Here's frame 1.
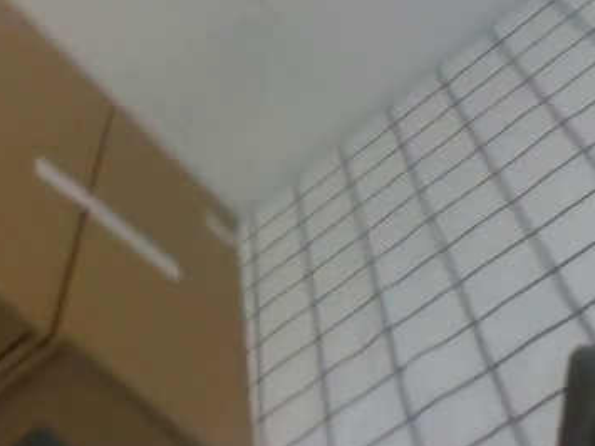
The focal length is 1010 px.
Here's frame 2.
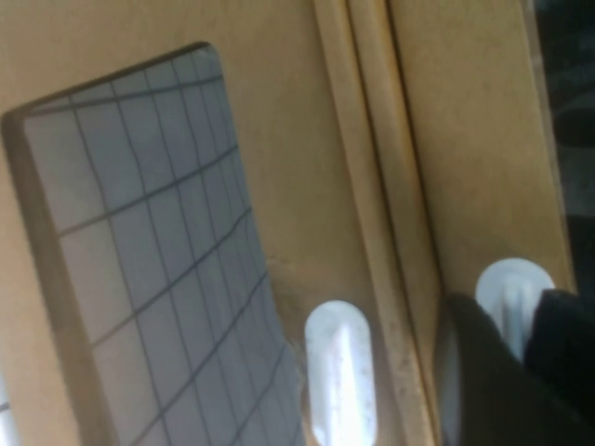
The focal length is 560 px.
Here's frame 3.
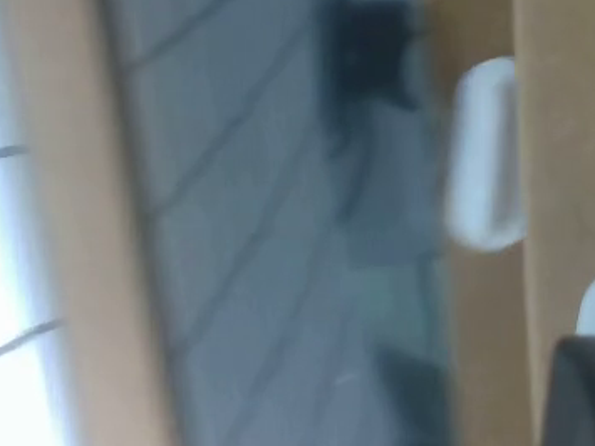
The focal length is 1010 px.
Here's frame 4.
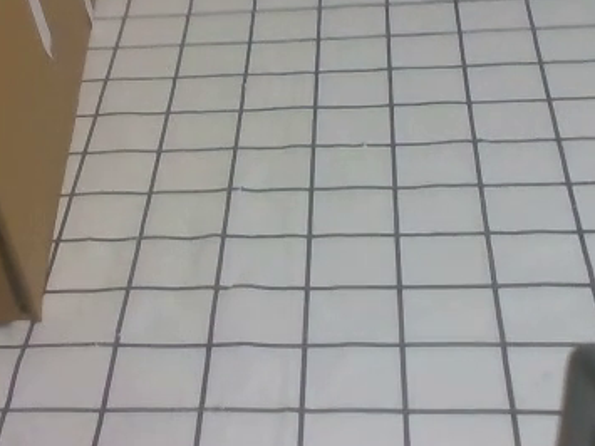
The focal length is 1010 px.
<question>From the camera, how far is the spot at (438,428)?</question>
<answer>It's roughly 45.2 cm from the lens.</answer>
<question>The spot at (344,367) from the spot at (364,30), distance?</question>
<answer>Approximately 28.8 cm.</answer>
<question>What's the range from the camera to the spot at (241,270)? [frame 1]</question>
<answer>74.5 cm or so.</answer>
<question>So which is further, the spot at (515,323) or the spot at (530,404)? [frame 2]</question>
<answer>I'd go with the spot at (515,323).</answer>
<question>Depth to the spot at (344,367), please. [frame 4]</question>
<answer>Close to 47.9 cm.</answer>
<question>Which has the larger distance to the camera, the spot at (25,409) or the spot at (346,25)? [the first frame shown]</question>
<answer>Probably the spot at (346,25).</answer>
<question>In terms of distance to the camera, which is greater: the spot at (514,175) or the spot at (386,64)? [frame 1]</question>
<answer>The spot at (386,64) is further.</answer>
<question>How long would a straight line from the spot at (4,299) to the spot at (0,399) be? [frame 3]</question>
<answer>About 2.5 cm apart.</answer>
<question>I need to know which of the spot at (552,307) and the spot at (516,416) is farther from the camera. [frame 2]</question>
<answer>I think the spot at (552,307).</answer>
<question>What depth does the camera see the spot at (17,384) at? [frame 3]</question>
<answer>It's roughly 25.5 cm from the lens.</answer>
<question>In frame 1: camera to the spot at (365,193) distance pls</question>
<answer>69.3 cm or so.</answer>
